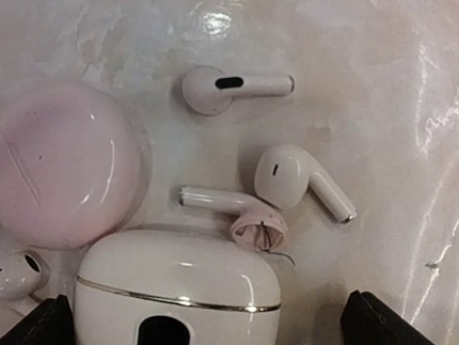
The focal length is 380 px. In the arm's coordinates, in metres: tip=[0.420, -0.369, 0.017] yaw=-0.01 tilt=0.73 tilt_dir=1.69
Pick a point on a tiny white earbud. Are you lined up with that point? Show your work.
Tiny white earbud: pixel (22, 272)
Spot straight below the gripper: (207, 318)
Offset right in the image ≈ -0.055 m
Offset up in the image ≈ 0.011 m
Image right, in the arm's axes = (cos(yaw), sin(yaw)) = (cos(-0.01), sin(-0.01)) = (1.000, -0.010)
Image up, in the arm's axes = (-sin(yaw), cos(yaw)) = (0.010, 1.000)
Move = offset right × image right + offset up × image up = -0.055 × (1.000, -0.010) + 0.011 × (0.010, 1.000) = (-0.055, 0.012) m
New position = tip + move = (0.420, -0.369) + (-0.055, 0.012) = (0.365, -0.357) m
Length of the move = √((-0.055)² + 0.012²) = 0.056 m
Lined up (within 0.02 m)? 0.056 ≥ 0.02, so no
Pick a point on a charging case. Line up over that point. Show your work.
Charging case: pixel (176, 308)
Spot straight below the gripper: (207, 318)
Offset right in the image ≈ -0.005 m
Offset up in the image ≈ 0.007 m
Image right, in the arm's axes = (cos(yaw), sin(yaw)) = (cos(-0.01), sin(-0.01)) = (1.000, -0.010)
Image up, in the arm's axes = (-sin(yaw), cos(yaw)) = (0.010, 1.000)
Move = offset right × image right + offset up × image up = -0.005 × (1.000, -0.010) + 0.007 × (0.010, 1.000) = (-0.005, 0.007) m
New position = tip + move = (0.420, -0.369) + (-0.005, 0.007) = (0.415, -0.362) m
Length of the move = √((-0.005)² + 0.007²) = 0.009 m
Lined up to begin with (within 0.02 m)? 0.009 < 0.02, so yes
